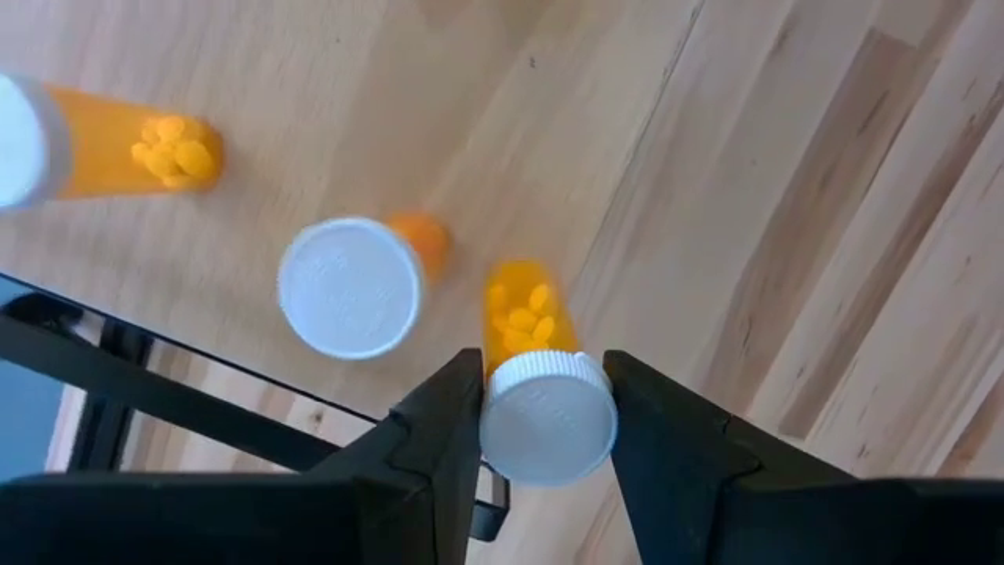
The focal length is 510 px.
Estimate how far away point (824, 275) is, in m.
0.30
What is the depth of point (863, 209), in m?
0.29
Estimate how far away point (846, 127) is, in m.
0.28
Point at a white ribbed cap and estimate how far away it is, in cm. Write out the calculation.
Location: (36, 157)
Opposite edges: (36, 83), (36, 201)
Apparent size = 201 - 83 = 118 px
True size ≈ 2.1 cm
Depth = focal length × true size / apparent size = 510 × 2.1 / 118 = 9.1 cm
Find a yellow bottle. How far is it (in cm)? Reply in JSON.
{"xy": [91, 146], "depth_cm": 10.0}
